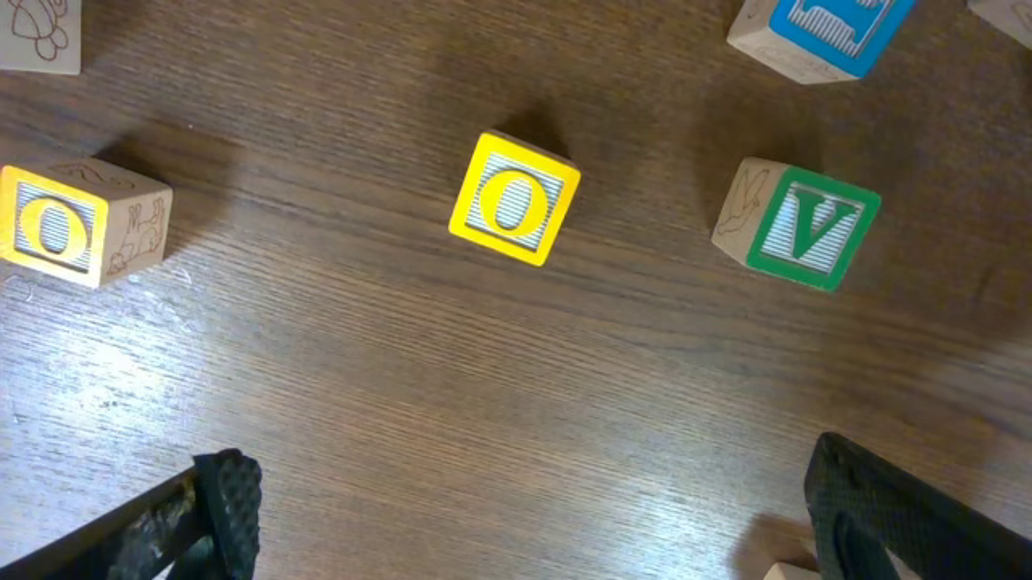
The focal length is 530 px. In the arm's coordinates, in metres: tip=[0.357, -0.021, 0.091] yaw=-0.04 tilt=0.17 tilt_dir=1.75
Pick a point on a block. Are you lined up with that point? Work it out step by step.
Block: pixel (521, 182)
Spot straight below the gripper: (523, 304)
Error right in the picture: about 0.000 m
Error up in the picture: about 0.047 m
Picture right, in the arm's axes = (cos(yaw), sin(yaw)) = (cos(-0.04), sin(-0.04)) = (0.999, -0.040)
Picture up, in the arm's axes = (-sin(yaw), cos(yaw)) = (0.040, 0.999)
Move = error right * picture right + error up * picture up = 0.000 * (0.999, -0.040) + 0.047 * (0.040, 0.999) = (0.002, 0.047) m
Target = tip + move = (0.357, -0.021) + (0.002, 0.047) = (0.359, 0.026) m
Distance to move = sqrt(0.002^2 + 0.047^2) = 0.047 m
Lined up (within 0.02 m)? 0.047 >= 0.02, so no
